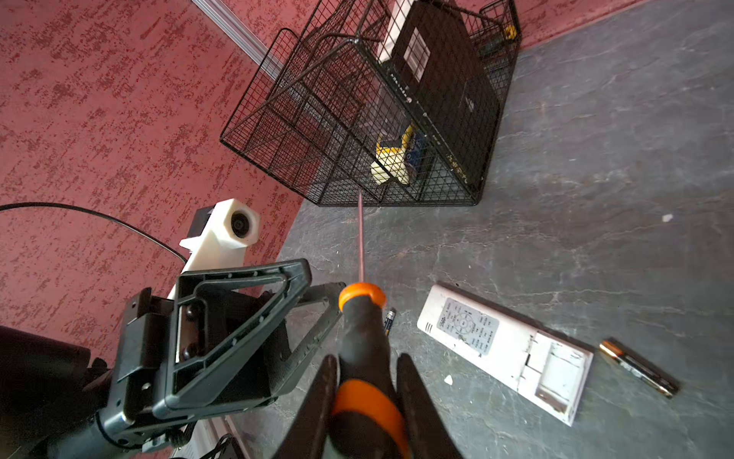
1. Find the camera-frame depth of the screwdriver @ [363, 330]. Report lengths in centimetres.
Approximately 8.9 centimetres
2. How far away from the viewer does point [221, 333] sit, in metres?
Approximately 0.147 metres
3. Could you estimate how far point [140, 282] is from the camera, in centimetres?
Approximately 54.0 centimetres
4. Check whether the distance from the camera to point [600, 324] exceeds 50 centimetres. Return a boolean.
False
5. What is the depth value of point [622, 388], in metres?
Approximately 0.196 metres
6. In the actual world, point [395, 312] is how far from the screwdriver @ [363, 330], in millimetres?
Approximately 288 millimetres
